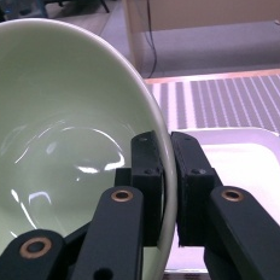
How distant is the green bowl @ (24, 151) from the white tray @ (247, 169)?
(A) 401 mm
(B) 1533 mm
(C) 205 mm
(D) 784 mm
C
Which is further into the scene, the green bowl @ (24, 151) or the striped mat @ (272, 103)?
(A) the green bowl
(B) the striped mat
B
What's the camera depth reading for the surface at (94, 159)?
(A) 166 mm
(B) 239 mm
A
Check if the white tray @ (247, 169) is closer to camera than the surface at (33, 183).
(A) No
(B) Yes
A
